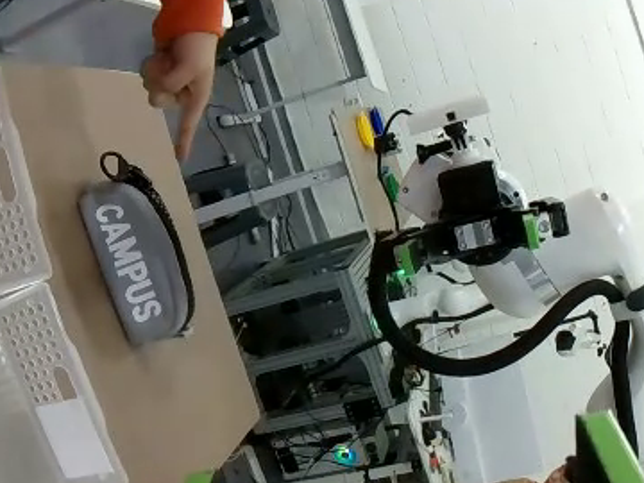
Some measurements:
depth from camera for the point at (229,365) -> I'd say 1.02 m.
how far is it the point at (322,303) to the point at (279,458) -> About 0.75 m.
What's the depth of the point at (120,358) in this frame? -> The depth is 0.76 m.
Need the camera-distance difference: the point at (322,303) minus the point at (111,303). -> Approximately 1.88 m.
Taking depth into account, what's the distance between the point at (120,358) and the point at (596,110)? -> That's roughly 3.96 m.
